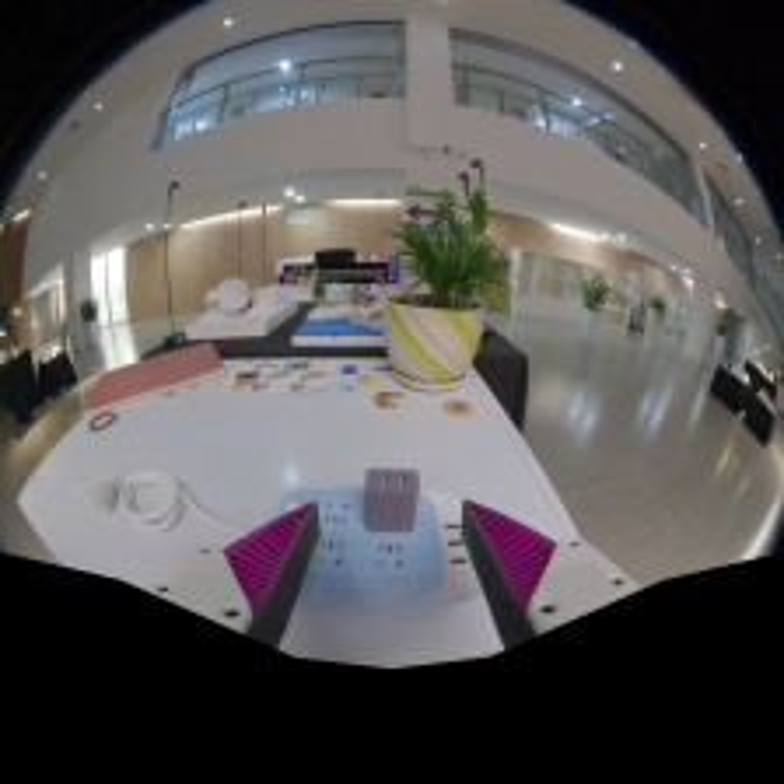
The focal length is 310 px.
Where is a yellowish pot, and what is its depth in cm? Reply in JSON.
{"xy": [439, 330], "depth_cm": 46.1}
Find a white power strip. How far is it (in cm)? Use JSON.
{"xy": [383, 558], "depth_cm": 20.0}
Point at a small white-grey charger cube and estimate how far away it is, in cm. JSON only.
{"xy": [393, 495], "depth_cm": 20.8}
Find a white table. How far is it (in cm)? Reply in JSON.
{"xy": [264, 439], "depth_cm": 38.6}
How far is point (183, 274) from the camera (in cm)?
478.5
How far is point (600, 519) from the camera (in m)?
1.161
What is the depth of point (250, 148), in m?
2.553
